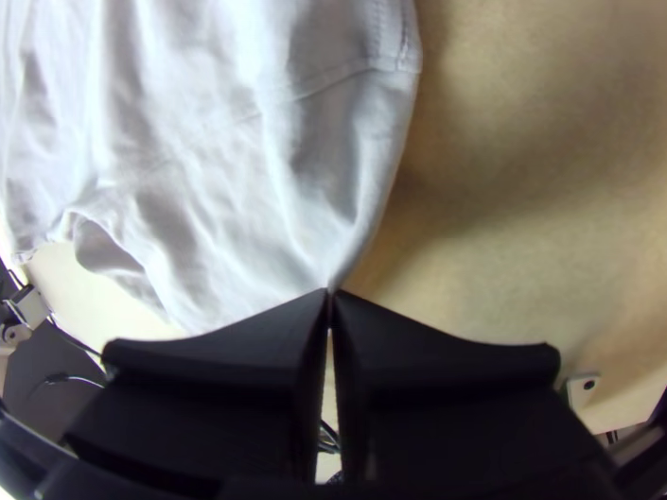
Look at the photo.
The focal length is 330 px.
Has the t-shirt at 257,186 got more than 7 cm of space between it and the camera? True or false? True
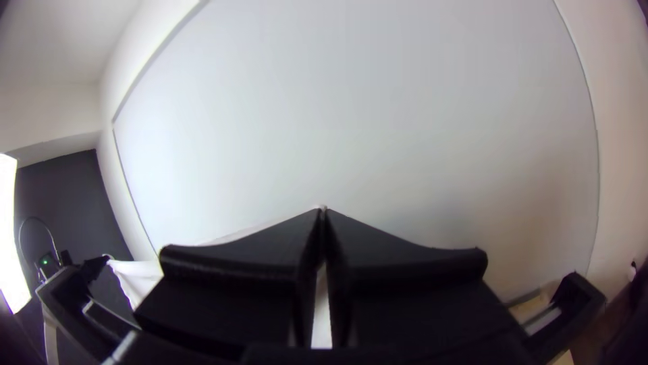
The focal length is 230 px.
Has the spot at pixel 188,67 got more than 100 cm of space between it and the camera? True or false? False
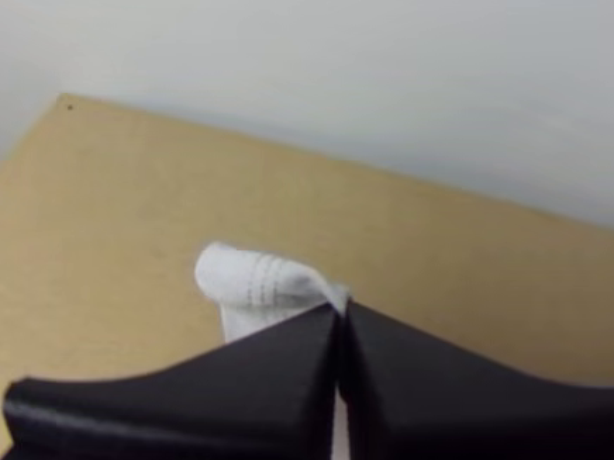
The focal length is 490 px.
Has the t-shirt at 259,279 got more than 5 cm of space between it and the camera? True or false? True
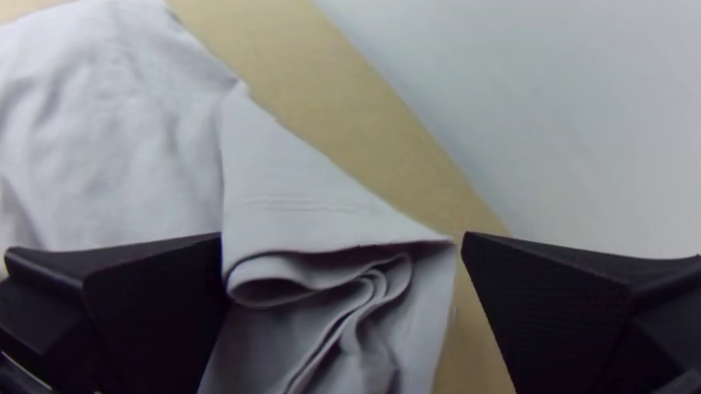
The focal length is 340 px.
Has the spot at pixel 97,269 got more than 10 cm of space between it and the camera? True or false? False
